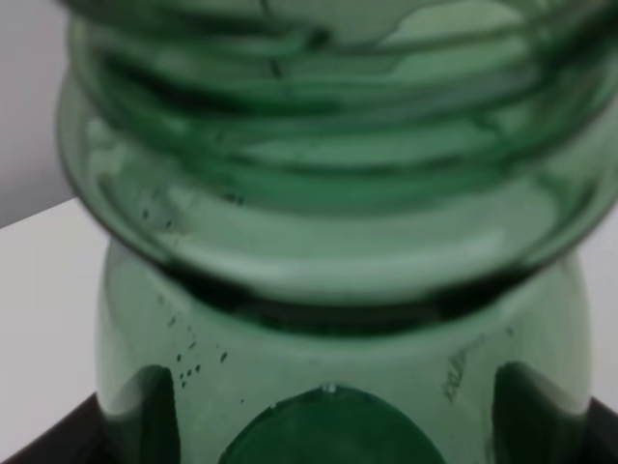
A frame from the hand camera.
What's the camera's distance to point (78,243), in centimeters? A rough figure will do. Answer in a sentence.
The range from the camera to point (78,243) is 31 cm.
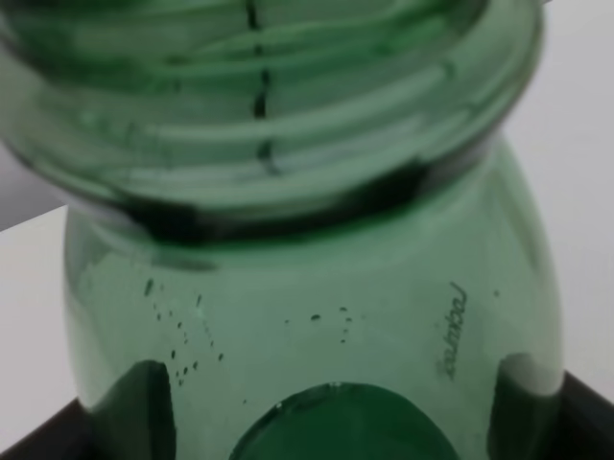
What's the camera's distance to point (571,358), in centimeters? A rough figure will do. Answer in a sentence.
The range from the camera to point (571,358) is 22 cm.
